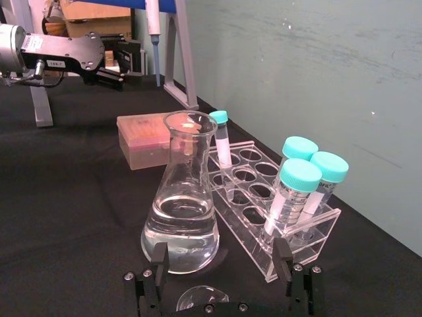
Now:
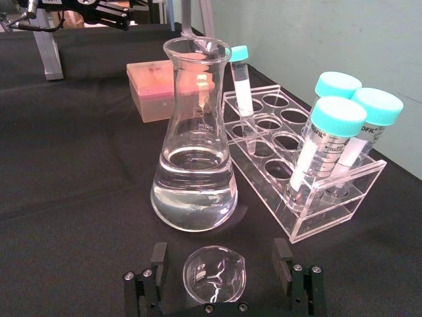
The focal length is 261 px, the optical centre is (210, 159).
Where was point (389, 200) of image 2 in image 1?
[348, 241]
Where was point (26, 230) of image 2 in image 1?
[19, 277]
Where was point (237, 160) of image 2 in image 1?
[217, 206]
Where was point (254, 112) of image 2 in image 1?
[232, 165]
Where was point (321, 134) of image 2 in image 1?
[288, 189]
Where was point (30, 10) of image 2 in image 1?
[37, 72]
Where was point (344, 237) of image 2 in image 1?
hidden
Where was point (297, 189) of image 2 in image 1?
[270, 234]
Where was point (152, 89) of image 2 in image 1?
[141, 141]
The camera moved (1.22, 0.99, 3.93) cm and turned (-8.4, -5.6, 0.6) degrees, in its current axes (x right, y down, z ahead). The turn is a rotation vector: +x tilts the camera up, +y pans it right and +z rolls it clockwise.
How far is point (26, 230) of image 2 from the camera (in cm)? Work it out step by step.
In image 1: (19, 277)
Lens distortion: small
Without the rotation = (19, 277) rotated by (8.4, 5.6, -0.6) degrees = (65, 230)
Disparity in x = 65 - 26 = 39 px
Pixels from centre = 65 - 210 = -145 px
Depth = (focal length * move right - pixels from centre * move ahead) / disparity = (261 * 1.22 - (-145) * 3.93) / 39 = (318.42 - (-569.85)) / 39 = 888.27 / 39 = 22.8 cm
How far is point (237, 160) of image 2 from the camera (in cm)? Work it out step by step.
In image 1: (217, 206)
Lens distortion: small
Without the rotation = (217, 206) rotated by (8.4, 5.6, -0.6) degrees = (243, 167)
Disparity in y = 167 - 160 = 7 px, too small to triangulate
Depth ≈ 30.7 cm
